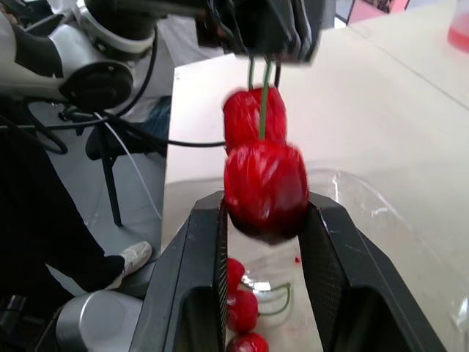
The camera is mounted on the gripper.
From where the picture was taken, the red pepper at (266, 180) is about 8 cm away.
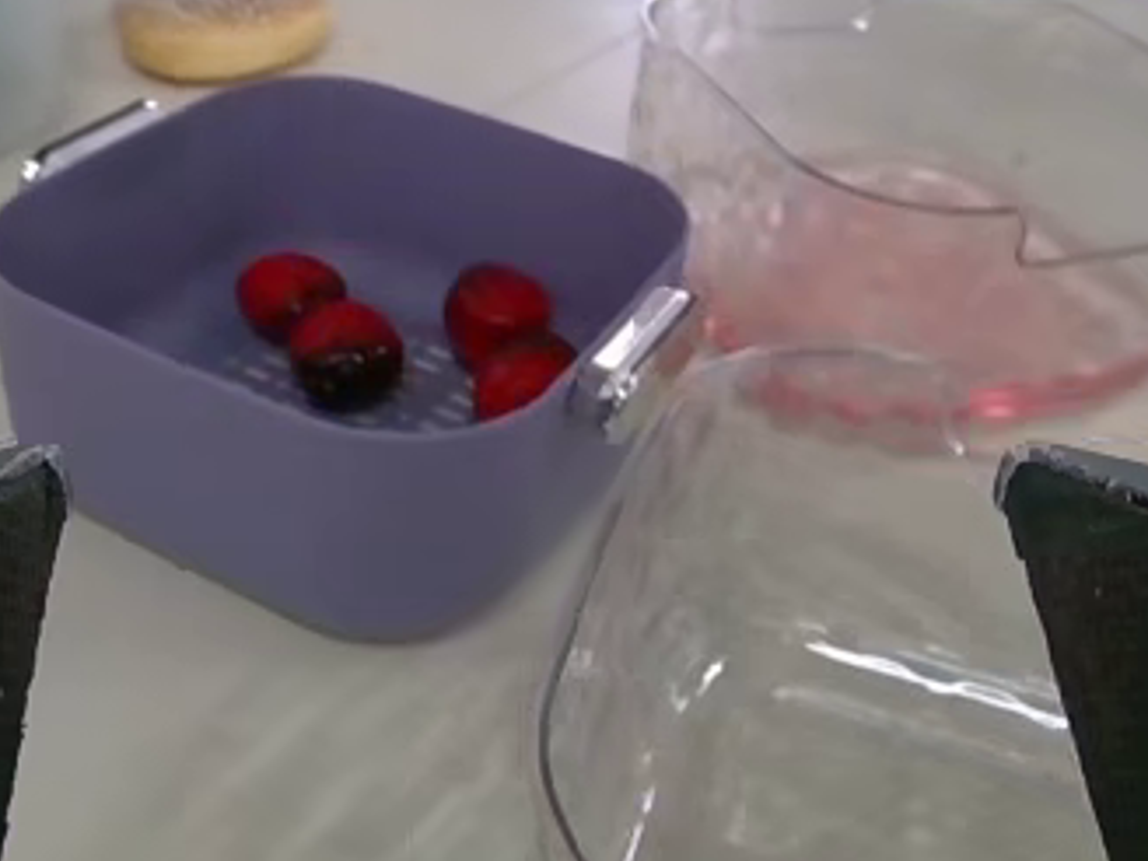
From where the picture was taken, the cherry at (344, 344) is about 36 cm away.
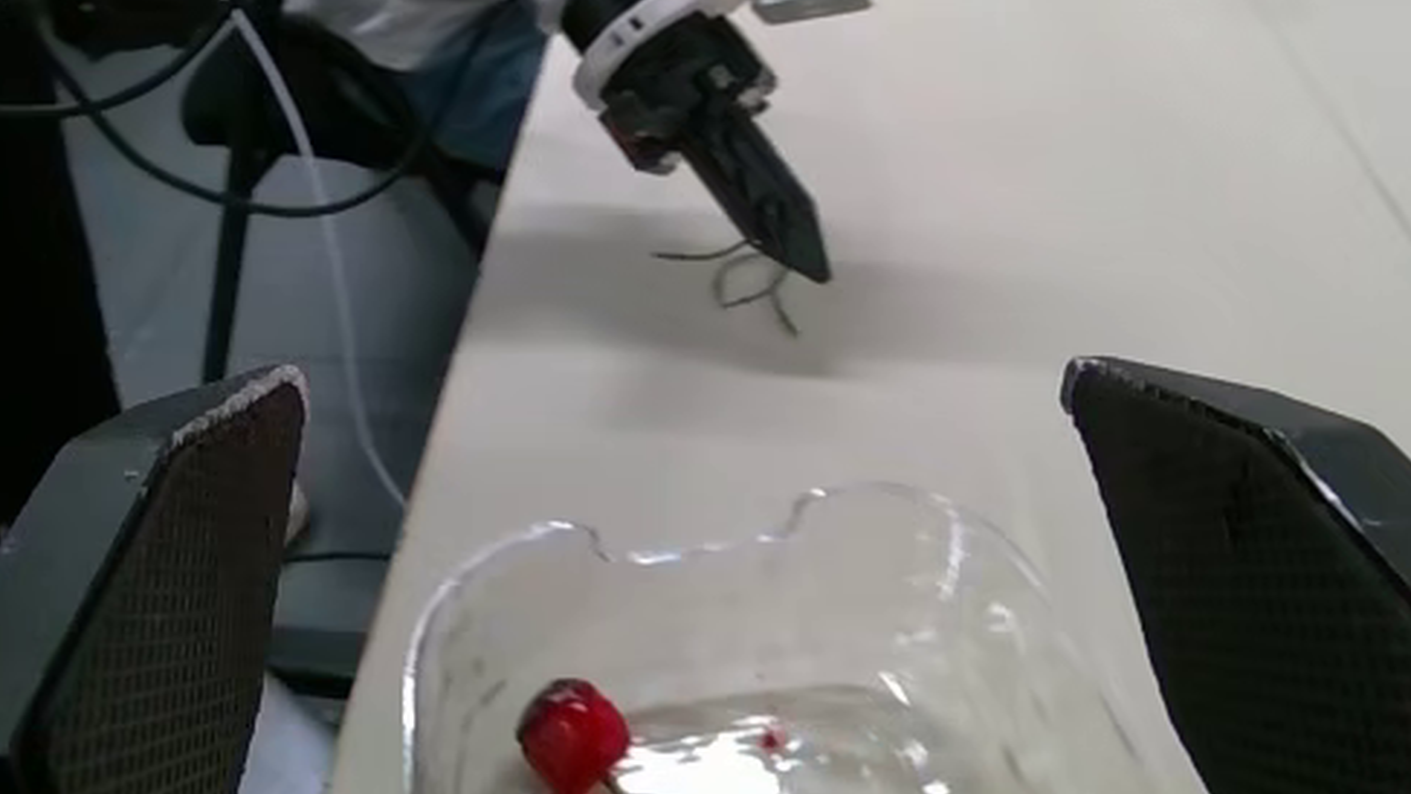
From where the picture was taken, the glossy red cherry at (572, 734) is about 29 cm away.
